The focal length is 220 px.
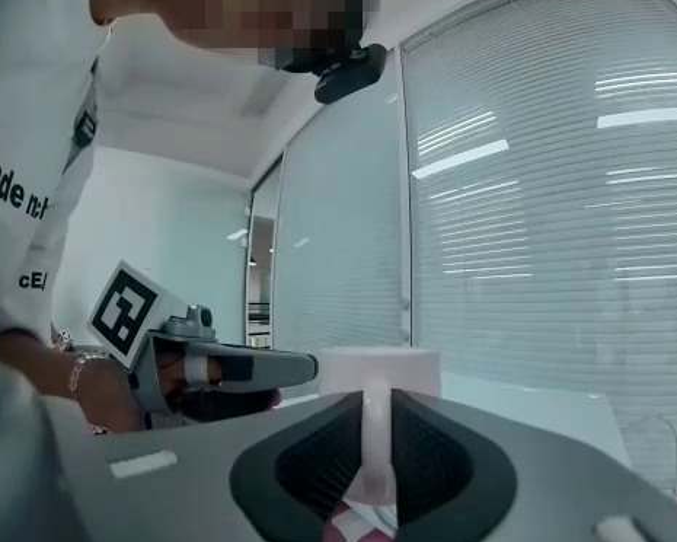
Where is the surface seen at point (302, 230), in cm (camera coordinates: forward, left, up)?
(146.2, 24.1, 26.2)

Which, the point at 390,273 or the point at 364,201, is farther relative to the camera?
the point at 364,201

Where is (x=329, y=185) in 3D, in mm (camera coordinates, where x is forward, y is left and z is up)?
(1254, 60, 492)

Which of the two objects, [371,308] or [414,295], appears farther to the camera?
[371,308]

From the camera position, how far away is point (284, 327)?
157.0cm

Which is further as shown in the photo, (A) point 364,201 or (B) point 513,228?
(A) point 364,201

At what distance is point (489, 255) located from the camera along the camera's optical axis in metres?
0.53

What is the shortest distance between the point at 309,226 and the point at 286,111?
166.2cm

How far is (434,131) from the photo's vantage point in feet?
2.36

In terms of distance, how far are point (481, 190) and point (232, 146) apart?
3.25m

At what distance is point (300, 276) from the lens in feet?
4.64

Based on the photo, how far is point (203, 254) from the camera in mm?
2462

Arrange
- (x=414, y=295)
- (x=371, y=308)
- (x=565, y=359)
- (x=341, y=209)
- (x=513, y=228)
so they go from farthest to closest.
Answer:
(x=341, y=209) → (x=371, y=308) → (x=414, y=295) → (x=513, y=228) → (x=565, y=359)

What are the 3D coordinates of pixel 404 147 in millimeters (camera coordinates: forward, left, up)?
(835, -255, 522)

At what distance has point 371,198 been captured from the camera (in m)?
0.96

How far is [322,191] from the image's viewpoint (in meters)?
1.31

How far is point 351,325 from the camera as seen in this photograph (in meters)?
0.98

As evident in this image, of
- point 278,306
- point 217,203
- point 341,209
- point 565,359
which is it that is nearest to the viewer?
point 565,359

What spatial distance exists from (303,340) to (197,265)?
1.84 metres

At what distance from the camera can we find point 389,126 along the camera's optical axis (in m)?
0.92

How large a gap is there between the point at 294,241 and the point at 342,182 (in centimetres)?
55.9

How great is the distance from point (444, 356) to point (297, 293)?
3.366 feet

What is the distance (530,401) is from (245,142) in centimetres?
375.0
